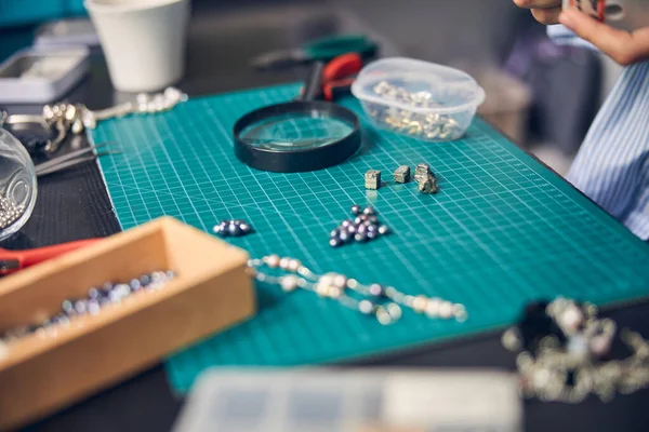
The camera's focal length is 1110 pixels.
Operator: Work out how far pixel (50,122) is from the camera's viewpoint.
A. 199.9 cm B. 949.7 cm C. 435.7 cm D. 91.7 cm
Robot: D
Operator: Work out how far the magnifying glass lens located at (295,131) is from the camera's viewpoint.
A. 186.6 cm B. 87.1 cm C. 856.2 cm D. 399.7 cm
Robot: B
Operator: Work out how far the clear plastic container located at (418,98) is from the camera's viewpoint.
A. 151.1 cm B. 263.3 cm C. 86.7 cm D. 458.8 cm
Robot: C
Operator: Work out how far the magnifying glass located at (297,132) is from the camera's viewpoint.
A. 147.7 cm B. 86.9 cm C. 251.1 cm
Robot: B
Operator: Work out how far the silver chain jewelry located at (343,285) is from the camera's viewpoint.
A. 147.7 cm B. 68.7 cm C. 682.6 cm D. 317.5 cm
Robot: B
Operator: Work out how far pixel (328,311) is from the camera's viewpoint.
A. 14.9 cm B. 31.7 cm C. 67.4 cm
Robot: C
